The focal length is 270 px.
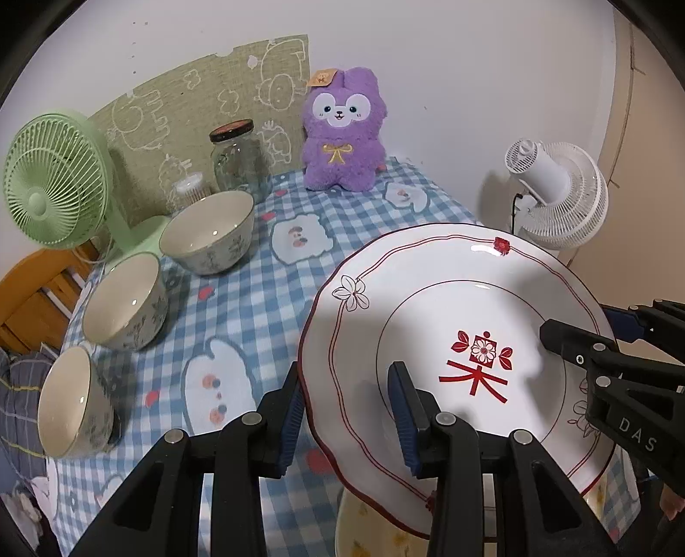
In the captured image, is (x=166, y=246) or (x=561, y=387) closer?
(x=561, y=387)

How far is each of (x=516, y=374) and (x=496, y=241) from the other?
87 mm

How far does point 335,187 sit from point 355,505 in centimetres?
43.0

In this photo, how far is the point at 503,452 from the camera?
5.9 centimetres

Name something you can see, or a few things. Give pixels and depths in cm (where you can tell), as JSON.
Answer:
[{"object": "glass jar", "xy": [238, 163]}, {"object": "counter", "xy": [257, 300], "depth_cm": 28.0}, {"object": "small bowl", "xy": [72, 401]}, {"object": "red-trimmed plate", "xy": [452, 317], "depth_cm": 14.7}, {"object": "large bowl", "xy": [210, 233], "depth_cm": 32.1}]

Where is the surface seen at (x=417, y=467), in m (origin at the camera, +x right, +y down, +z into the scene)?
(0.022, 0.055, 0.061)

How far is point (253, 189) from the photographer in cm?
40.2

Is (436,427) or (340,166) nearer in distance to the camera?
(436,427)

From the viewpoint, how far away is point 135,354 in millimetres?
239

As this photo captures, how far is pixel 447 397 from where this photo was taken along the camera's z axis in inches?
4.66

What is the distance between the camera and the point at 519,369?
0.121m

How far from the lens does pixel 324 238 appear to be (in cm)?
33.9

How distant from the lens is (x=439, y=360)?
0.132 metres

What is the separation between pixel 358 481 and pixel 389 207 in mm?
357

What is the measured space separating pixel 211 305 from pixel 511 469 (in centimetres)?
30.7

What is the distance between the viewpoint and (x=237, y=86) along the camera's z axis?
34.5 cm

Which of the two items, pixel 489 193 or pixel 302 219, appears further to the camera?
pixel 489 193

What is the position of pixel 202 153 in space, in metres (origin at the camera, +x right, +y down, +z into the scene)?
(-0.259, -0.237, 0.408)
